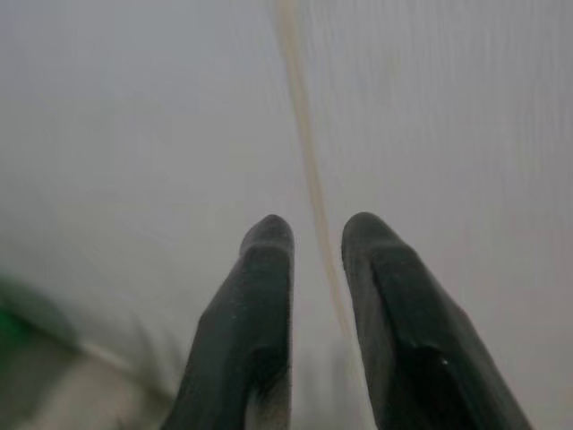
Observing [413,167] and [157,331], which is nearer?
[413,167]

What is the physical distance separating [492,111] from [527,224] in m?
0.05

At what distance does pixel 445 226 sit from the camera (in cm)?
16.6

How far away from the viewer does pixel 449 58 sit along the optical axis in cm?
12.1

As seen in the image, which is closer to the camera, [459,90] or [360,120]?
[459,90]

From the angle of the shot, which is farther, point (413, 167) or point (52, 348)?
point (52, 348)

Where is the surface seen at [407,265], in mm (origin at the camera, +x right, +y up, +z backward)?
(24, -11, -70)

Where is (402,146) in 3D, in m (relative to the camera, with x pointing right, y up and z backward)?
(0.049, 0.026, -0.150)

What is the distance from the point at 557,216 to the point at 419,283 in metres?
0.11

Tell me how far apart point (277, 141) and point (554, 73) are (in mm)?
109

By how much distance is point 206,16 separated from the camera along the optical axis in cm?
14.9

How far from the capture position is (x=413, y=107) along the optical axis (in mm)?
138

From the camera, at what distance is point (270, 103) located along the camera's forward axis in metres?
0.16

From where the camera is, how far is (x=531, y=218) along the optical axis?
5.70 inches

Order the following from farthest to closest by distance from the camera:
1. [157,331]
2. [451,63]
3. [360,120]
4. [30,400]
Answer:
[30,400]
[157,331]
[360,120]
[451,63]

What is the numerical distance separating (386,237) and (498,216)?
0.10 meters

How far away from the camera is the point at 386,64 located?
13.2 cm

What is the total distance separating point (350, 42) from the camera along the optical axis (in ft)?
0.43

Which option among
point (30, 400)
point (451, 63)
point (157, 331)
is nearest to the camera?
point (451, 63)

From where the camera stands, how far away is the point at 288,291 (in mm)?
69

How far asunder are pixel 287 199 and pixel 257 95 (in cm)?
5.9

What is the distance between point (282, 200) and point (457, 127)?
96 mm

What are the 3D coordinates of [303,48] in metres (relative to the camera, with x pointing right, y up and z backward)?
(0.008, 0.062, -0.141)
